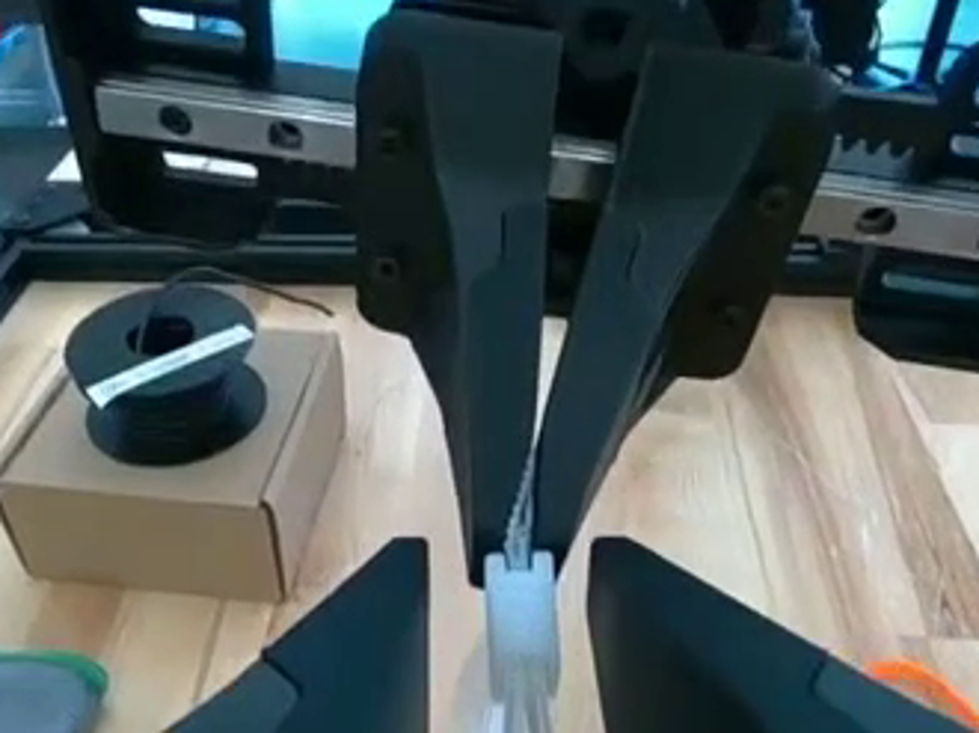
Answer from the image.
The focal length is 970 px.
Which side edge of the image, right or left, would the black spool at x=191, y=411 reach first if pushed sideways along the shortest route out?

Left.

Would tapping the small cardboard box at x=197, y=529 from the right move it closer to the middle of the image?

No.

